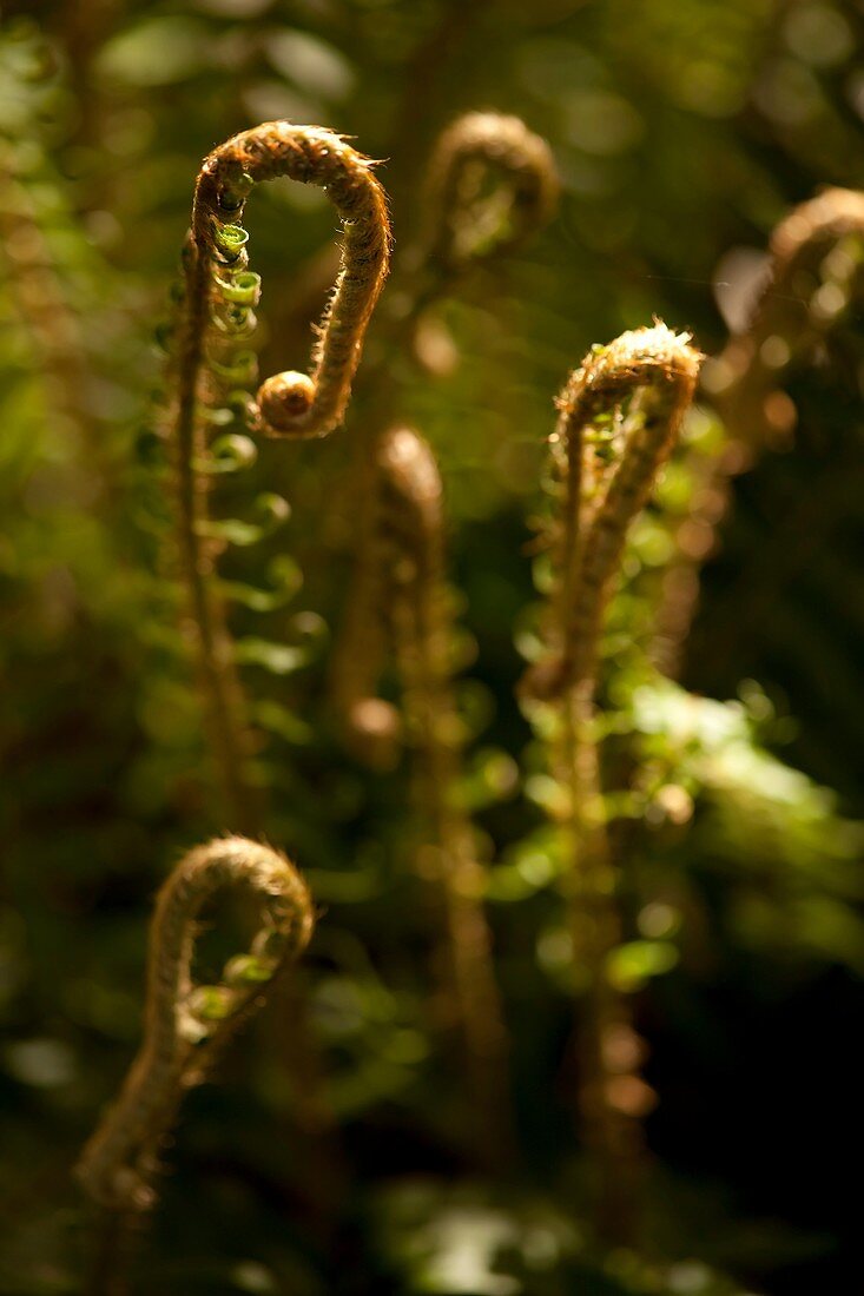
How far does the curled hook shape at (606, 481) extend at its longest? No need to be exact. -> 9 cm.
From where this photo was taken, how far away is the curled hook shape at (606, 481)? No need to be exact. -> 48 cm.
